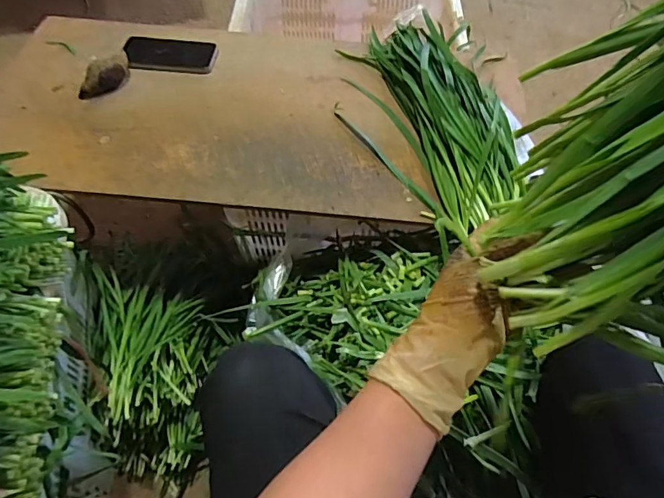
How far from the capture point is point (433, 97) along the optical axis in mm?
726

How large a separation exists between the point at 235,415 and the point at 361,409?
0.161 m

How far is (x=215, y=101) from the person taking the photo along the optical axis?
0.782m

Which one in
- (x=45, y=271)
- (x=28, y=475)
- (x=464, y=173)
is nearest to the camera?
(x=28, y=475)

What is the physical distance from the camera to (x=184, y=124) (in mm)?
751

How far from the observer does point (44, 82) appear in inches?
31.21

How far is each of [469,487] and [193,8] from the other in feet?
5.169

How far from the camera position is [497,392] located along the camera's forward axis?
54.1 centimetres

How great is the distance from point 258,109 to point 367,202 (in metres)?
0.257

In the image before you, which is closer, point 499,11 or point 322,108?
point 322,108

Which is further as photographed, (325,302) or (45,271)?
(325,302)

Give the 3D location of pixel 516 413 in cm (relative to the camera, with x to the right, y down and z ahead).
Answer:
(20.8, 18.6, 51.8)

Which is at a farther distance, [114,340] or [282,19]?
[282,19]

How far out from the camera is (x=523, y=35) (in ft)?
4.884

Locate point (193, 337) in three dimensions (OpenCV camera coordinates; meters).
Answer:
(-0.236, 0.153, 0.809)

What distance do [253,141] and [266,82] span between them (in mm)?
145

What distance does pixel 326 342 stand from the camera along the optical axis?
2.017 feet

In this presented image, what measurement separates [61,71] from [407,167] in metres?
0.606

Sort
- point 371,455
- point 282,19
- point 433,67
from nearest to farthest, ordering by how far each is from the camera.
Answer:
point 371,455, point 433,67, point 282,19

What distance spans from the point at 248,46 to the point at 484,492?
791mm

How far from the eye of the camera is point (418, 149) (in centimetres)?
72.8

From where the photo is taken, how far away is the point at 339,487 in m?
0.271

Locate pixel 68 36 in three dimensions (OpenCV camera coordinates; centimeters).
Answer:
(-46.5, -37.5, 84.7)
